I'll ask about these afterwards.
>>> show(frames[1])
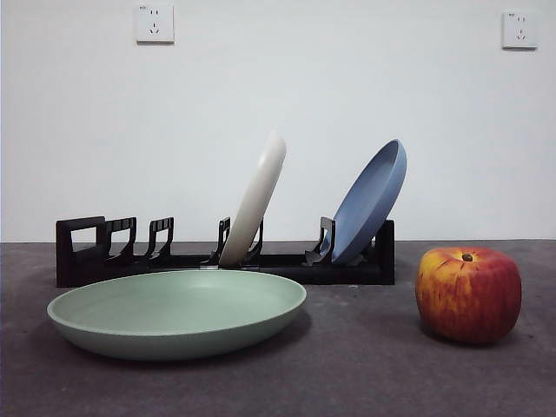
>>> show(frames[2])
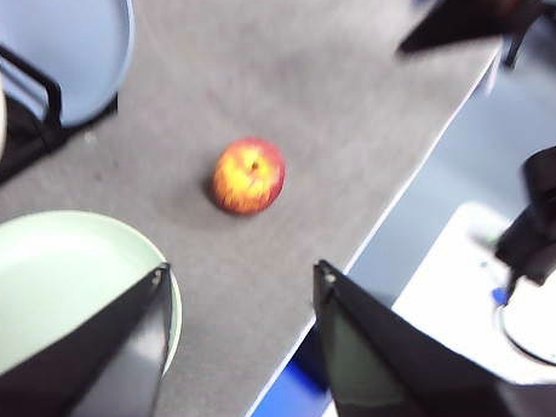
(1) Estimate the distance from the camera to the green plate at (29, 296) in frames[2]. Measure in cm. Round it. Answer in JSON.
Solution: {"estimate_cm": 47}
